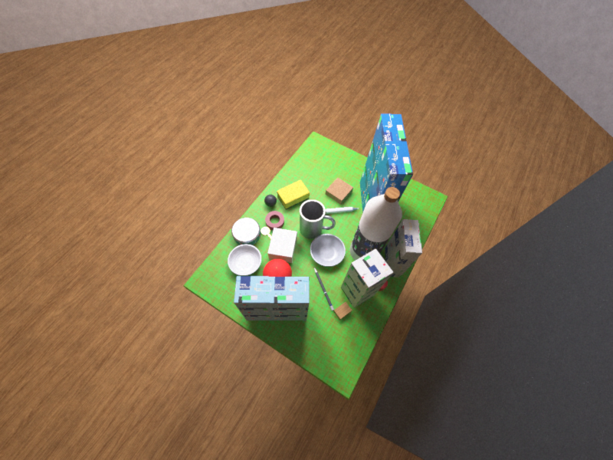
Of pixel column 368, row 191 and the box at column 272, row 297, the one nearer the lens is the box at column 272, row 297.
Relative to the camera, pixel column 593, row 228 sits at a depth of 63.2 centimetres.
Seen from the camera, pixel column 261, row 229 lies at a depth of 95.4 centimetres.
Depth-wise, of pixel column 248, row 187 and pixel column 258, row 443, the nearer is pixel column 258, row 443.
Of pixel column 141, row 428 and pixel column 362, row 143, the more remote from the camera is pixel column 362, row 143.
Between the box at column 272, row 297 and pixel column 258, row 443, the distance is 109.0 centimetres.
